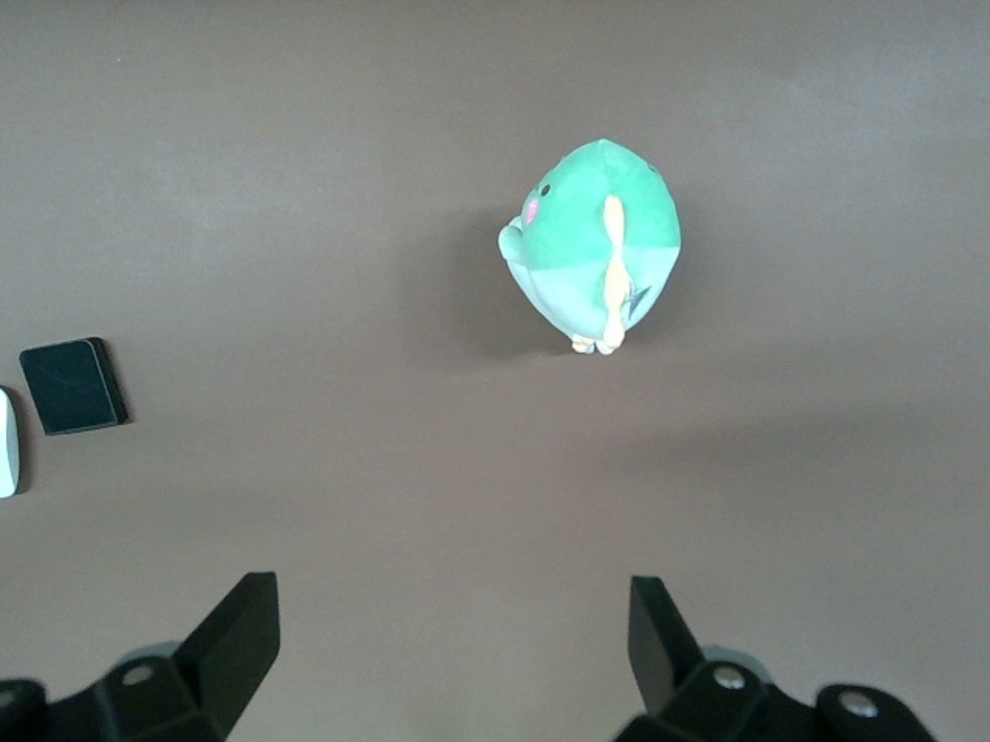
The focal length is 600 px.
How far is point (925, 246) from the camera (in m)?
0.538
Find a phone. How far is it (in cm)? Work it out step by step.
Position in the image: (71, 385)
Opposite edges: (59, 344), (88, 430)
Apparent size = √((88 − 59)² + (430 − 344)²) = 91 px
Physical size ≈ 8.4 cm
Depth = focal length × physical size / apparent size = 600 × 8.4 / 91 = 55.4 cm
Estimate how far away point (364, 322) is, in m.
0.555
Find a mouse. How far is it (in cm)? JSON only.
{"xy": [8, 442], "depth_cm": 56.5}
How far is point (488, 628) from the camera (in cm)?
61.8
